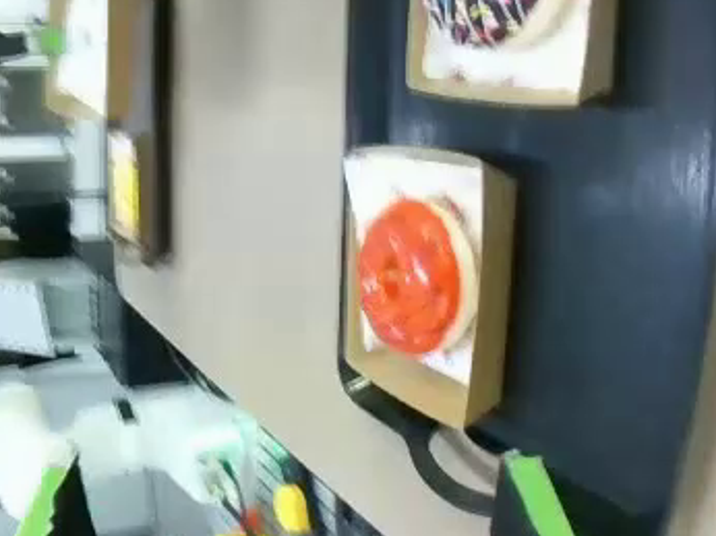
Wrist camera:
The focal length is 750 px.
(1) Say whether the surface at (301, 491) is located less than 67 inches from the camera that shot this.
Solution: yep
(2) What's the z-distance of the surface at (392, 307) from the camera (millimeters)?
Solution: 455 millimeters
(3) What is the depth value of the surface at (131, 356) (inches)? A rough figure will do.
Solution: 73 inches
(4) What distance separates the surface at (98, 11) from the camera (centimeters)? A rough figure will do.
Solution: 62 centimeters
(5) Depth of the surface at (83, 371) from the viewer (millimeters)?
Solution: 4100 millimeters
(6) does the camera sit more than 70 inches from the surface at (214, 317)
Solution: nope
